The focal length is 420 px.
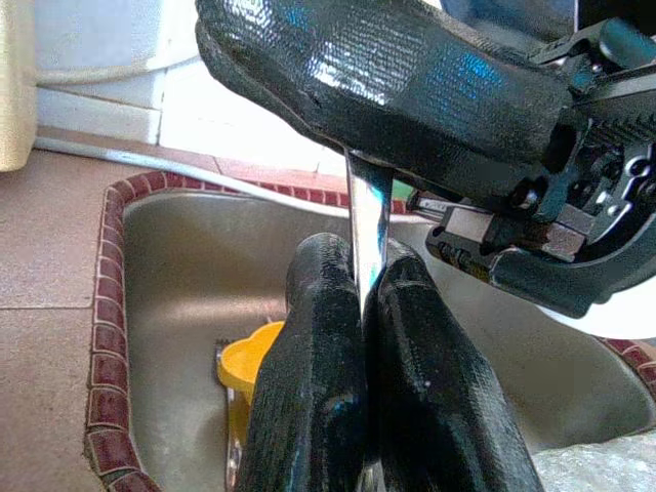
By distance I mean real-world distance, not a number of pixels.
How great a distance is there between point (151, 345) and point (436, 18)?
37.3 centimetres

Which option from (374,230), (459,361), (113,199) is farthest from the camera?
(113,199)

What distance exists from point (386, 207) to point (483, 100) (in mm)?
29

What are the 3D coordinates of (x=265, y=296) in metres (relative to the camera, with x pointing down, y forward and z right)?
(0.059, 0.470, -0.077)

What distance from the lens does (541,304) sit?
3.77 inches

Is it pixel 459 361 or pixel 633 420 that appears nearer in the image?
pixel 459 361

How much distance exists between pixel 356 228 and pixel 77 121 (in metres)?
0.412

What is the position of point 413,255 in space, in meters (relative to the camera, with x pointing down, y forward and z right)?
(0.002, 0.094, 0.018)

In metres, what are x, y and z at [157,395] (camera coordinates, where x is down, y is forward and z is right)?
(0.123, 0.335, -0.145)

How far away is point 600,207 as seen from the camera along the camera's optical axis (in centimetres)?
8.8

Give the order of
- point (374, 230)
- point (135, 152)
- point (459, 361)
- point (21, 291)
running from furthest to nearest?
point (135, 152), point (21, 291), point (374, 230), point (459, 361)

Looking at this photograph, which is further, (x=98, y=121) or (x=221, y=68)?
(x=98, y=121)

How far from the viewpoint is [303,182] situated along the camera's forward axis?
0.479 m

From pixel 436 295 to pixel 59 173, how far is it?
0.337m

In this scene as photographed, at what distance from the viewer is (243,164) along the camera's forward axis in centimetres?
46.8

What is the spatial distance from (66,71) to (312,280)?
40.8cm

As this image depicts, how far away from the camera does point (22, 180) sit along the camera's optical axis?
0.287 metres

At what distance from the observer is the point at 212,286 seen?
1.425 feet

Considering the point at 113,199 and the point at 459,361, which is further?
the point at 113,199

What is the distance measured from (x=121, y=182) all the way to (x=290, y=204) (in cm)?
15.9

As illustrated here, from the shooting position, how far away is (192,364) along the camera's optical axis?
0.380m

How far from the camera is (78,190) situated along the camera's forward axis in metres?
0.304

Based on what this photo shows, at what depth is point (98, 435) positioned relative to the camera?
159 millimetres
